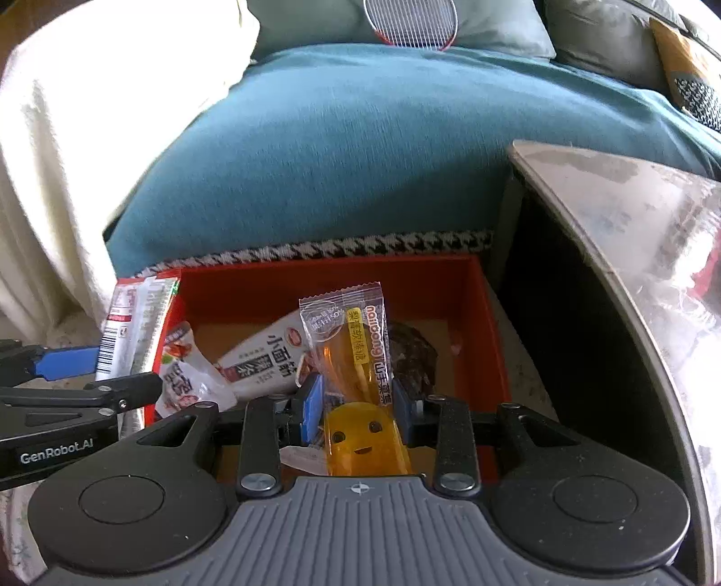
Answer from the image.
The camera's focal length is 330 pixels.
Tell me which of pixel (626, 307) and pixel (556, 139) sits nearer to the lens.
pixel (626, 307)
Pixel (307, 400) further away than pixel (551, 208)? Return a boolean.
false
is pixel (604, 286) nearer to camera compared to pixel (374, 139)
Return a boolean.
true
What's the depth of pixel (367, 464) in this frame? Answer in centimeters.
about 11.9 centimetres
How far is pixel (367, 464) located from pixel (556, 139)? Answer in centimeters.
about 29.1 centimetres
